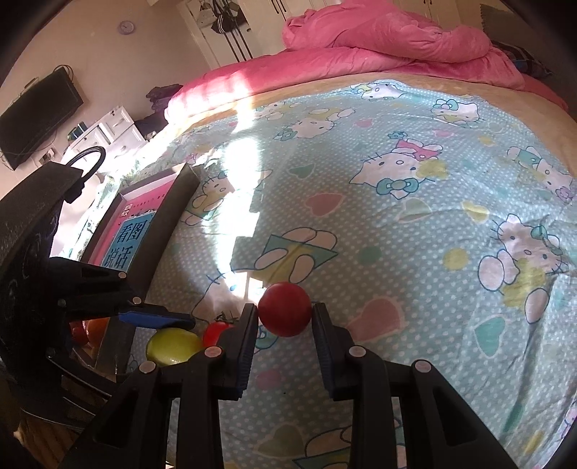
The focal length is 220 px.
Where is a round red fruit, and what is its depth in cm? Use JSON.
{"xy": [285, 308], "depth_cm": 10.9}
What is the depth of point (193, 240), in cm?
23.2
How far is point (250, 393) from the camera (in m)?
0.125
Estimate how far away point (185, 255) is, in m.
0.223
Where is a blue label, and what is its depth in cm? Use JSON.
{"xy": [130, 238], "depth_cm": 28.5}
